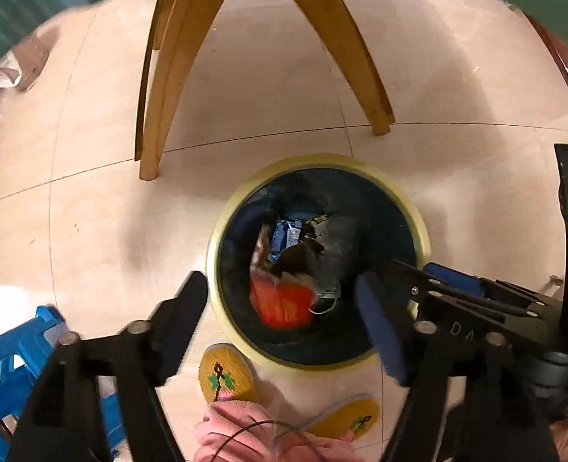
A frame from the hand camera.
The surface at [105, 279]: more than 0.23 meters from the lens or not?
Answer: yes
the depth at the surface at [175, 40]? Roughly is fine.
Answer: 0.16 meters
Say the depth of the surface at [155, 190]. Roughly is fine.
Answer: 0.51 meters
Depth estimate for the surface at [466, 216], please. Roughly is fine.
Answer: 0.53 meters
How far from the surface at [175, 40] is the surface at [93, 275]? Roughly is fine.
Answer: 0.56 meters
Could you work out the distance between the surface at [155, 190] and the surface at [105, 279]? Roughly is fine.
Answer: 0.24 meters
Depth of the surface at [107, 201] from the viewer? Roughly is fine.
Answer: 0.50 meters
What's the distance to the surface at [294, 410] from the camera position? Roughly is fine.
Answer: 0.46 meters
